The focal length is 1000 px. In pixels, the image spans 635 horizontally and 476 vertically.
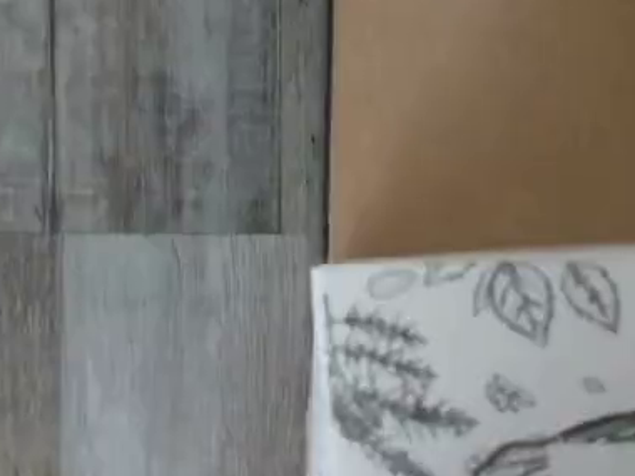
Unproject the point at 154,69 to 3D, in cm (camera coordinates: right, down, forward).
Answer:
(-6.2, -6.4, 38.0)

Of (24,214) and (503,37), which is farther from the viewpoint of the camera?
(24,214)

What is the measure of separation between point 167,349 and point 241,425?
3.9 centimetres

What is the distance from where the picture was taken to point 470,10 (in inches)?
12.05

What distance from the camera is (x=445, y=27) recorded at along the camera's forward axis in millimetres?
306

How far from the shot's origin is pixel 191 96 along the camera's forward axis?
0.380 m

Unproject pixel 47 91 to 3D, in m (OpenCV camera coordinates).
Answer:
(-0.102, -0.056, 0.379)

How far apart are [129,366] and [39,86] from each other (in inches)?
4.37

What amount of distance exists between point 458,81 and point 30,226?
0.564 feet

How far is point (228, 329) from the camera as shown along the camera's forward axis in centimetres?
37.6

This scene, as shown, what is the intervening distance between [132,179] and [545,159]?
0.514 ft

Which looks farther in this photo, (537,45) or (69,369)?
(69,369)

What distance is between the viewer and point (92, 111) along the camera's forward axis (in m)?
0.379

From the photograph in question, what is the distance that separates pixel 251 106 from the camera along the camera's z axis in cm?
38.0

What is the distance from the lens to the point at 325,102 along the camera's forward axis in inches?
14.99

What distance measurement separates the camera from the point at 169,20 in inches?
15.00

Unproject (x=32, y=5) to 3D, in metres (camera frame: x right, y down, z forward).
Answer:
(-0.108, -0.088, 0.380)

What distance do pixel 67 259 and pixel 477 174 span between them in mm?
161

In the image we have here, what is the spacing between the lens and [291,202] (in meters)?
0.379

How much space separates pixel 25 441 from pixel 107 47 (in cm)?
15.0

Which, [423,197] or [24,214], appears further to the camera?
[24,214]
